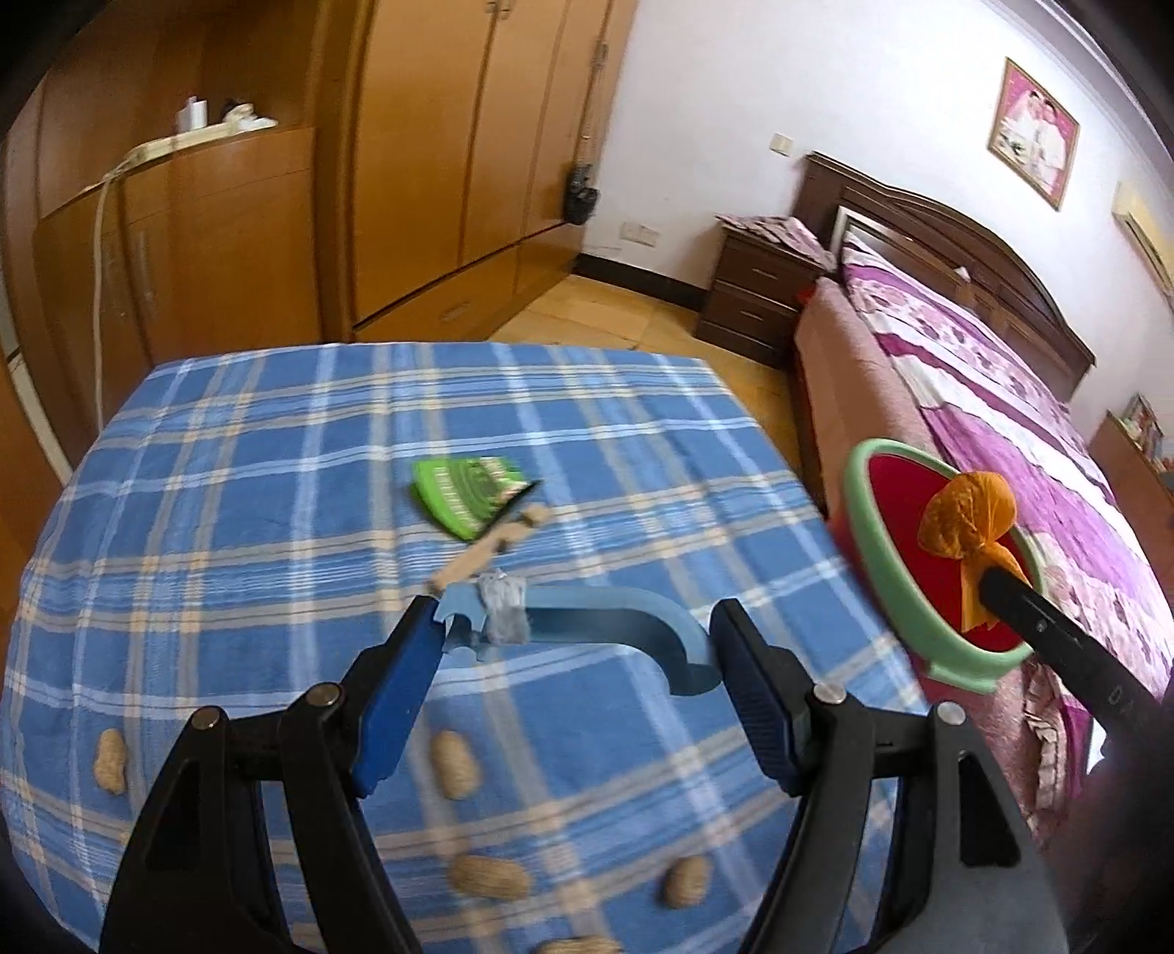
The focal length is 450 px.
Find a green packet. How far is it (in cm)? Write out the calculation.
Location: (462, 492)
Edge pixels: (440, 458), (497, 513)
Apparent size = √((497 − 440)² + (513 − 458)²) = 79 px
True size ≈ 4.5 cm
Depth = focal length × true size ÷ apparent size = 450 × 4.5 ÷ 79 = 25.6 cm
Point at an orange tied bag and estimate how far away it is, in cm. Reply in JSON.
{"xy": [968, 514], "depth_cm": 13.0}
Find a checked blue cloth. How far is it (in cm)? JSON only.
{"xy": [238, 534], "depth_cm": 19.7}
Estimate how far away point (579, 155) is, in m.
1.417
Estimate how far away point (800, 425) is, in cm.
140.5
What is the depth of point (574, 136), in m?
1.306
